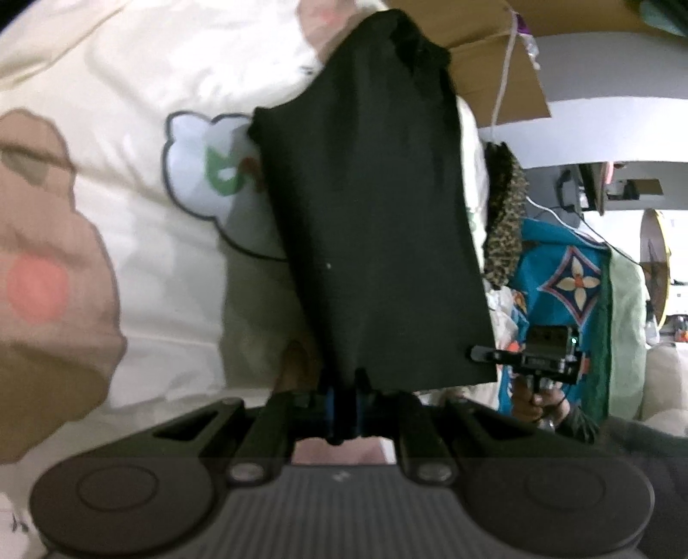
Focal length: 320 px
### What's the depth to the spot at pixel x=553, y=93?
18.8 inches

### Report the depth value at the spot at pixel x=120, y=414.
5.1 inches

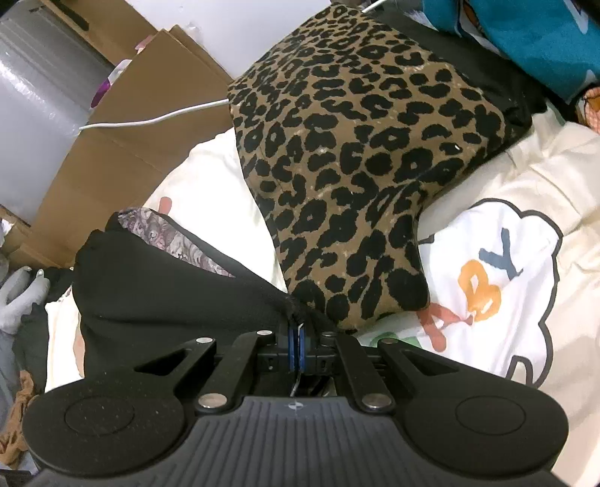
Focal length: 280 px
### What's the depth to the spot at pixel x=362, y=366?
2.8 inches

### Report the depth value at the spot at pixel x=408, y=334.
5.8 inches

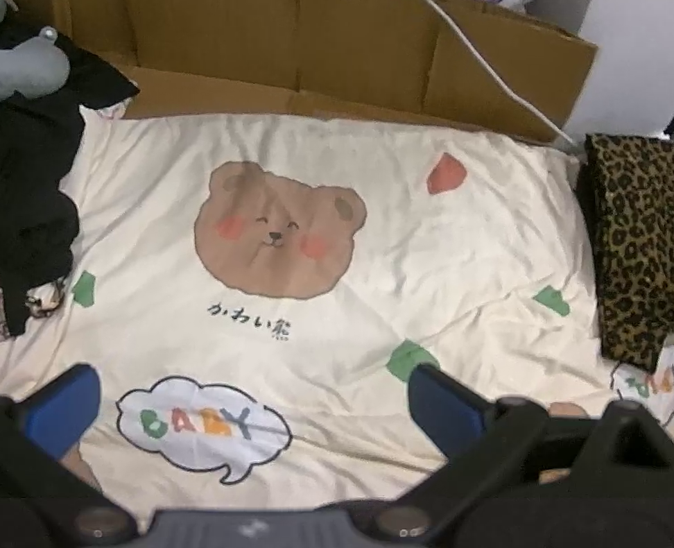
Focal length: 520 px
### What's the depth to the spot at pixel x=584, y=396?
22.4 inches

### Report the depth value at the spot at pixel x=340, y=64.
29.6 inches

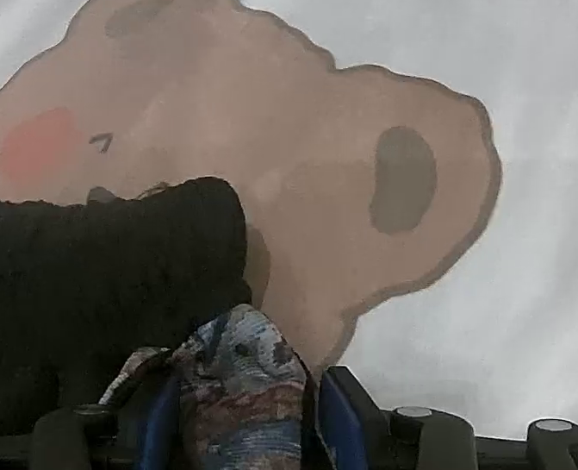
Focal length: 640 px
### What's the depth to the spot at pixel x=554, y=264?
6.2 inches

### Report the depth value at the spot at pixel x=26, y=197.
9.0 inches

